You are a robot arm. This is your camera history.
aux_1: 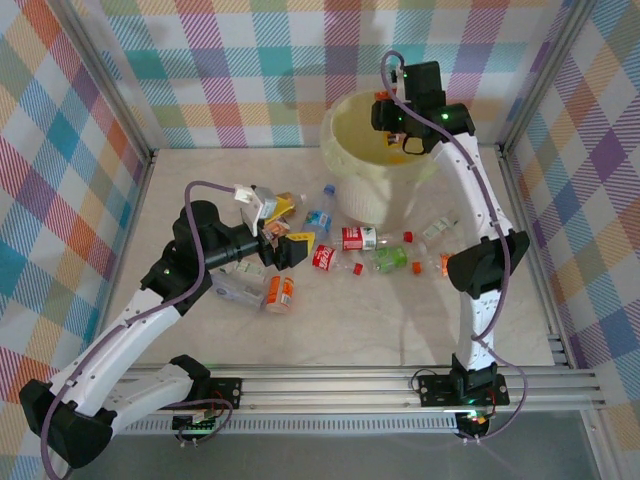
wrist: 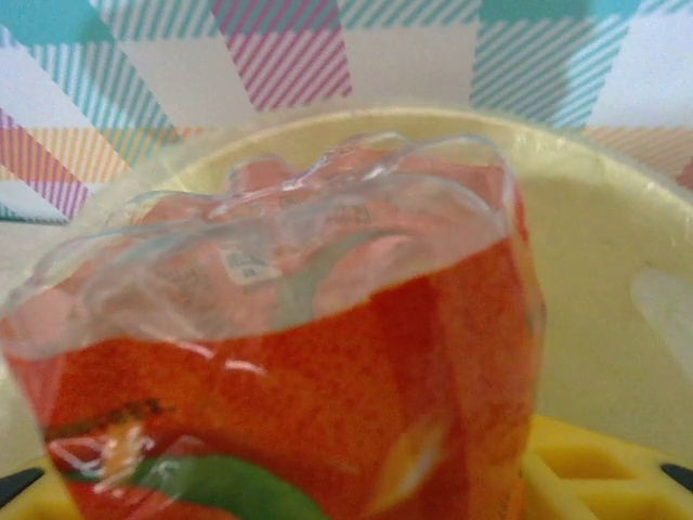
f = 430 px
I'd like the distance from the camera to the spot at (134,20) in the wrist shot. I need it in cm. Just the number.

29.9

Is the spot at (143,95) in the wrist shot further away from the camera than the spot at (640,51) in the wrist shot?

yes

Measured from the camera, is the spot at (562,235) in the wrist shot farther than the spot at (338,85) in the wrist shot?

no

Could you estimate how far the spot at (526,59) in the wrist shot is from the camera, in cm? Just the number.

27.9

